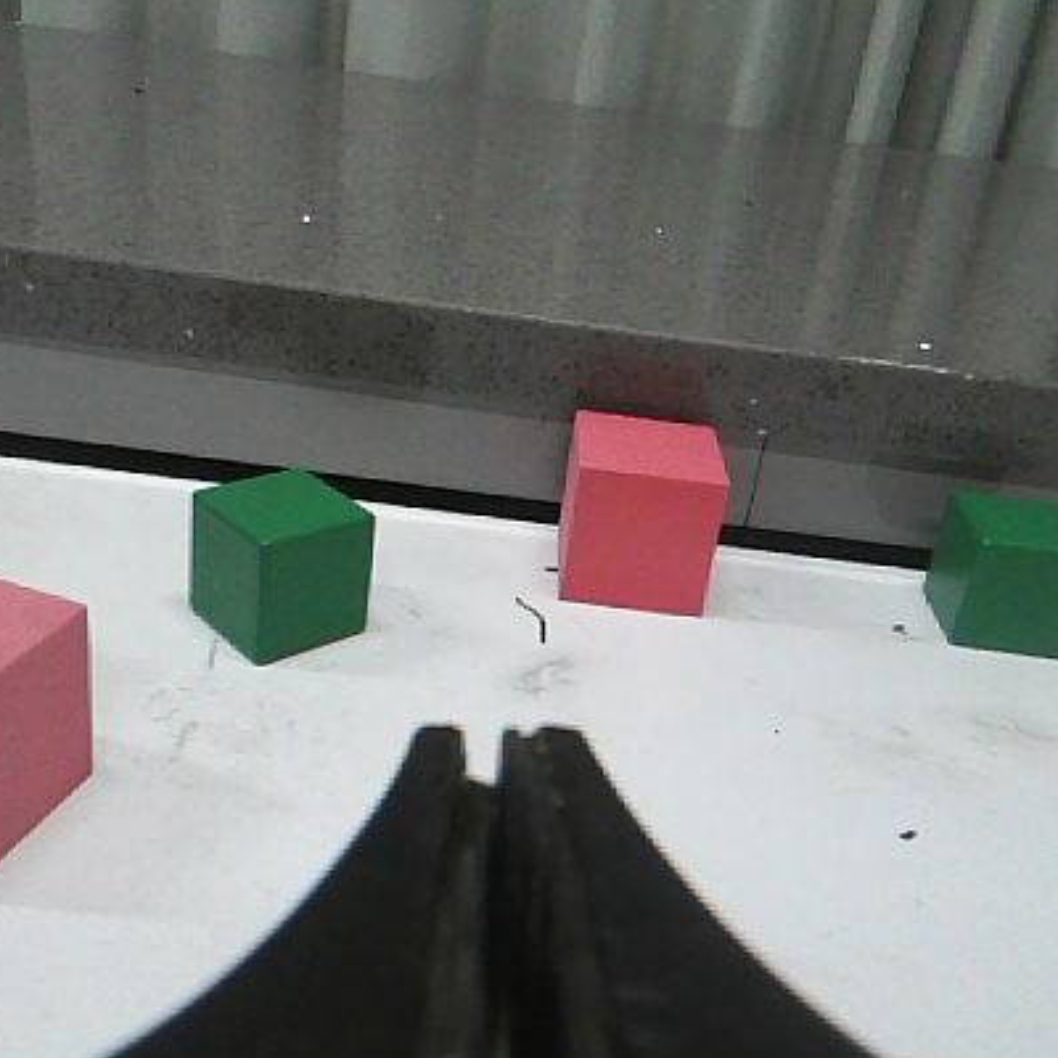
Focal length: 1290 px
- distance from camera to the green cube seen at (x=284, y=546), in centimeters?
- 44.0 cm or so.
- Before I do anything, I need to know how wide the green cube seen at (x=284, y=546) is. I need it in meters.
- Around 0.063 m, I'd say.
